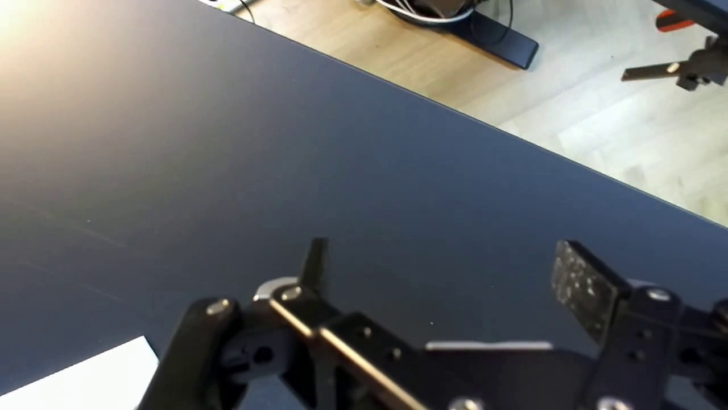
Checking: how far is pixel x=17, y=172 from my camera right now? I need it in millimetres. I'd say 396 mm.
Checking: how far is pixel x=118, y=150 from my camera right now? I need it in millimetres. I'd say 393 mm.
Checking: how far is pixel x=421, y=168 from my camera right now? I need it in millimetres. I'd say 407 mm.
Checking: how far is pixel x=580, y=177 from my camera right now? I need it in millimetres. I'd say 414 mm.
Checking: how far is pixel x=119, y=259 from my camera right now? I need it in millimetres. I'd say 421 mm.
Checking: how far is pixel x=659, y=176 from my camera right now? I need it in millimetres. I'd say 1315 mm.
